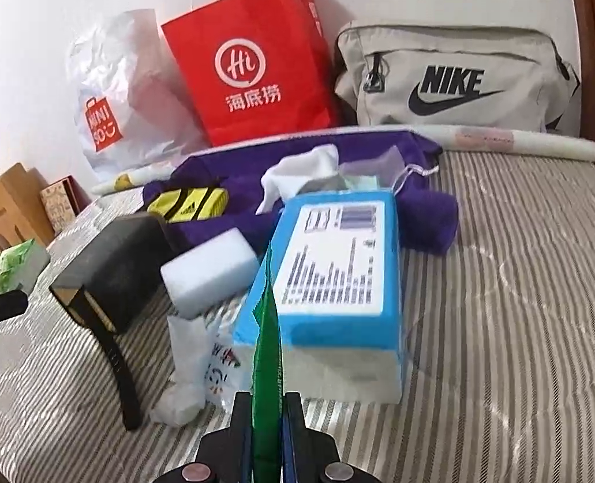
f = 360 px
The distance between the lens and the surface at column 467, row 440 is 159 mm.
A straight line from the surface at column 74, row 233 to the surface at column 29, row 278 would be 412 mm long.
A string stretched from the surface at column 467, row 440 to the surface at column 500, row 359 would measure 62 mm.
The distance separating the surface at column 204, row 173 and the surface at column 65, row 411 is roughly 396 mm.
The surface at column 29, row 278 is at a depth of 208 mm.
